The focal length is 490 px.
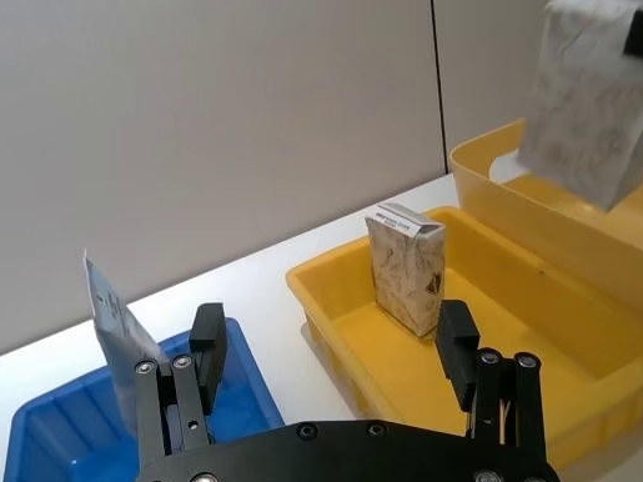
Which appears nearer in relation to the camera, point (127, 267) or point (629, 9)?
point (629, 9)

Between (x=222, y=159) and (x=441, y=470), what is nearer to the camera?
(x=441, y=470)

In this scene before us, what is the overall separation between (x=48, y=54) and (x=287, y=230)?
0.300 meters

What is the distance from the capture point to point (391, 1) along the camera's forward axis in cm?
52.0

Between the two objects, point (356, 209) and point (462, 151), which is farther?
point (356, 209)

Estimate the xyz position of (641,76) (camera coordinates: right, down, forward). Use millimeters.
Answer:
(138, -71, 215)

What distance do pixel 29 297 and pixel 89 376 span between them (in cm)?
18.5

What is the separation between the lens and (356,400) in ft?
1.208

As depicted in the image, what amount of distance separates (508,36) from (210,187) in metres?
0.413

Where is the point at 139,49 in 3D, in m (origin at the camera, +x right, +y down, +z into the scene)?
(-0.159, -0.167, 0.428)

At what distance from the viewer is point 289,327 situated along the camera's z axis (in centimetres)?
45.6

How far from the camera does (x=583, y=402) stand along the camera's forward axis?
0.855 feet

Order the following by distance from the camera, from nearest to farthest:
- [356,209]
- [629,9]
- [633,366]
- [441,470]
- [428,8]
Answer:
[441,470]
[629,9]
[633,366]
[428,8]
[356,209]

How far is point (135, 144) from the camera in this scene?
0.463 metres

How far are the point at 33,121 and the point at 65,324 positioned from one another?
0.212 metres

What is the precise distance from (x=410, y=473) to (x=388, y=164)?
1.753 feet

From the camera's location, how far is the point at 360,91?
21.74 inches

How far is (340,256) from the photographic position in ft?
1.393

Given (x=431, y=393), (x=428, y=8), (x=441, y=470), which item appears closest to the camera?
(x=441, y=470)

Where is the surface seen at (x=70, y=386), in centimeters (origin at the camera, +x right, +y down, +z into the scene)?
(-18.0, 10.5, 34.5)

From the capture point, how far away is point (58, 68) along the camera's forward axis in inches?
15.99

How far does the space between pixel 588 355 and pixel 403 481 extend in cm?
27.9

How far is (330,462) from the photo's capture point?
0.114 meters
